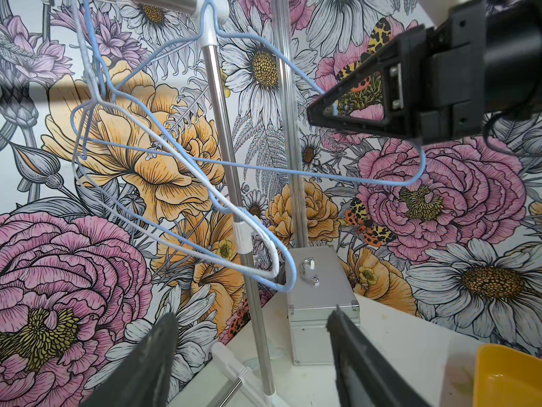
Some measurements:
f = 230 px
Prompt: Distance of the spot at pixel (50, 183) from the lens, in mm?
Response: 337

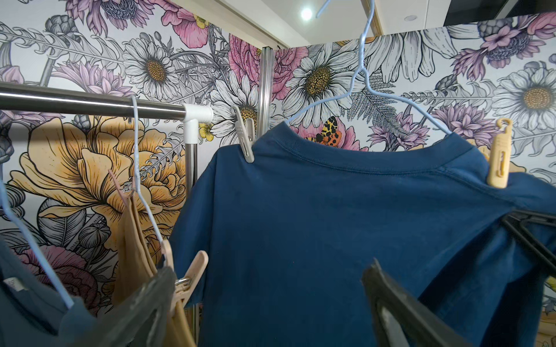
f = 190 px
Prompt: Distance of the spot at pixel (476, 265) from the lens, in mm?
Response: 183

